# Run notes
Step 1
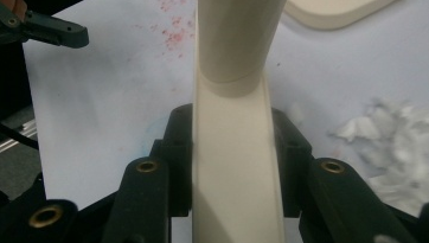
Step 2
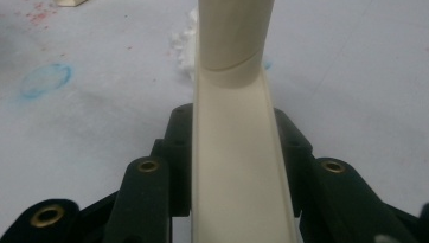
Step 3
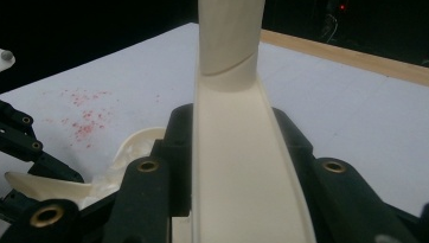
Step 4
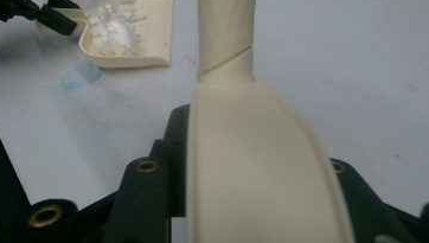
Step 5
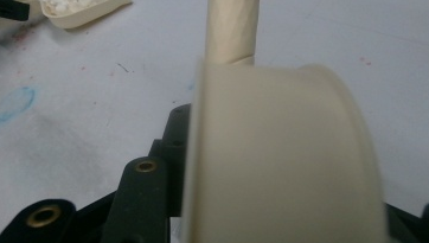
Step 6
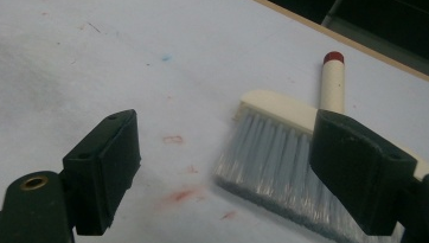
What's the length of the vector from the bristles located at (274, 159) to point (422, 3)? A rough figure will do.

Roughly 1615 millimetres in a straight line.

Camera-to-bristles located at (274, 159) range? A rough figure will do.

It's roughly 182 millimetres from the lens.

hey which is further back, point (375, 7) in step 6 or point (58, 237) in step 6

Looks like point (375, 7) in step 6.

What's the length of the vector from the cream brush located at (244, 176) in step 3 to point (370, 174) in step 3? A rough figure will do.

Roughly 196 millimetres in a straight line.

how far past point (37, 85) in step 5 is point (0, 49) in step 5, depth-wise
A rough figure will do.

Something like 62 millimetres.

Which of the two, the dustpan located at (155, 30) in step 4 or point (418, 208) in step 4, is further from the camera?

That would be the dustpan located at (155, 30) in step 4.

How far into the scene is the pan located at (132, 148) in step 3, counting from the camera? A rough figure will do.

About 230 millimetres.

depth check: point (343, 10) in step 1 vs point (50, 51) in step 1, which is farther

The more distant is point (50, 51) in step 1.

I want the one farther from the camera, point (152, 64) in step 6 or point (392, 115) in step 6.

Point (392, 115) in step 6 is deeper.

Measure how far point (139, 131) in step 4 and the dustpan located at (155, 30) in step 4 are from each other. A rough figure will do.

Approximately 167 millimetres.

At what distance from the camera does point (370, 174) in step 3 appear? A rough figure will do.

The camera is 222 millimetres from point (370, 174) in step 3.

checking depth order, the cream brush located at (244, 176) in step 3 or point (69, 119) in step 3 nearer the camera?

It looks like the cream brush located at (244, 176) in step 3 is nearer.

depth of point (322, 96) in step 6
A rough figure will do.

About 275 millimetres.

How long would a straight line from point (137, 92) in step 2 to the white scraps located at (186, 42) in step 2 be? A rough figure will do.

I get 72 millimetres.

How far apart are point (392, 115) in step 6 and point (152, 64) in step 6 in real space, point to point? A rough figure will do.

267 millimetres or so.

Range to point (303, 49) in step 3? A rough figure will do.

Looks like 456 millimetres.

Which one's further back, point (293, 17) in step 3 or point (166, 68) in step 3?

Point (293, 17) in step 3 is the more distant one.

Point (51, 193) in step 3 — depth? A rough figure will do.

I'd say 193 millimetres.

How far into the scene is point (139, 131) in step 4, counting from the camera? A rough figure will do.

I'd say 241 millimetres.

